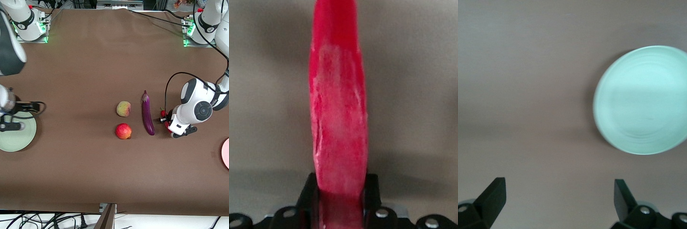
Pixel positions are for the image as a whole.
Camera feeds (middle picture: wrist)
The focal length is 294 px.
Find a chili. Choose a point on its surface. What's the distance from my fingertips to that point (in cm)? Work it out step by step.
Where the fingertips would meet: at (342, 191), depth ≈ 16.4 cm
Chili: at (339, 92), depth ≈ 11.4 cm
Ahead = object depth - fingertip depth = 11.4 - 16.4 = -5.0 cm
Right of the fingertips ≈ 0.2 cm
Down from the fingertips ≈ -5.8 cm
Total distance = √(ahead² + right² + down²) = √((-5.0)² + 0.2² + (-5.8)²) = 7.7 cm
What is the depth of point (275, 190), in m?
0.154
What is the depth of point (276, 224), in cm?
10.8
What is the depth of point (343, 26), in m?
0.106
